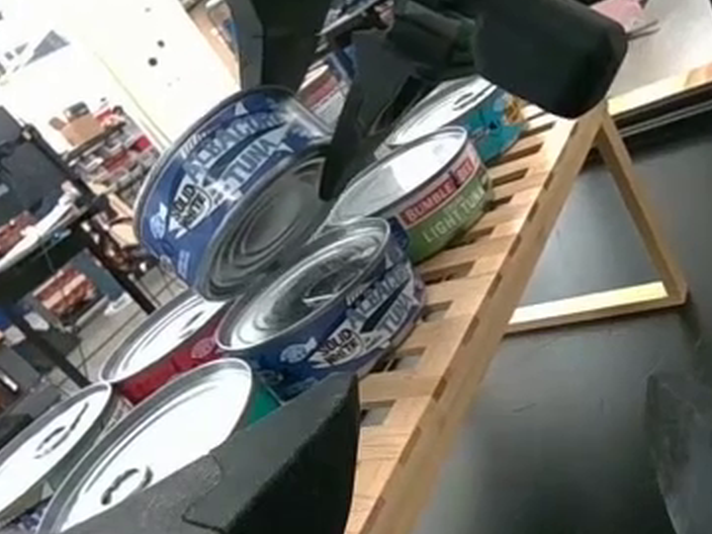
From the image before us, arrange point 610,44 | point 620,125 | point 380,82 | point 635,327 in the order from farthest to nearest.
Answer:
point 620,125 > point 635,327 > point 380,82 > point 610,44

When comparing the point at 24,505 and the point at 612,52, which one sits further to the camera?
the point at 24,505

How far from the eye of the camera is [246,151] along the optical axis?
22.7cm

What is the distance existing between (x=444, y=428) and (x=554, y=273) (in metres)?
0.38

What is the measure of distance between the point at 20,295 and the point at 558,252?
296.5 centimetres

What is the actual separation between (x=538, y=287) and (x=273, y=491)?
1.684ft

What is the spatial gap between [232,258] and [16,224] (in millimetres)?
3079

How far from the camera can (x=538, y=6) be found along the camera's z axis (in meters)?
0.18

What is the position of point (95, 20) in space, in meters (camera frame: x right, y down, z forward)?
(-1.783, -1.712, 4.787)

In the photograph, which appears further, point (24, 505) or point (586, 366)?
point (586, 366)

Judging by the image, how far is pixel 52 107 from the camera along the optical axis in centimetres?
472.2

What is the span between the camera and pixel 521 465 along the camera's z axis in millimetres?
399

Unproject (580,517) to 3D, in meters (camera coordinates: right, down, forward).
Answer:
(0.125, 0.140, 0.339)

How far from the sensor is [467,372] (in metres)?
0.23

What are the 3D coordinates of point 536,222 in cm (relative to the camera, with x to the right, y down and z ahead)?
(8.3, -2.0, 28.6)

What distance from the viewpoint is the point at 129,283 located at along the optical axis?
138.82 inches

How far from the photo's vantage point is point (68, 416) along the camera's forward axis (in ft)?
1.04

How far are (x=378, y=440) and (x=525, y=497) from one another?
20.9 cm

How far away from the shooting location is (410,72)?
0.20 m

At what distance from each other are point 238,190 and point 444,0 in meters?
0.09

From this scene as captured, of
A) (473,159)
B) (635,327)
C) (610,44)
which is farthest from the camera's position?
(635,327)

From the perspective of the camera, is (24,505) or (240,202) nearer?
(240,202)

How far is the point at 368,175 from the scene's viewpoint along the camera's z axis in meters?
0.36
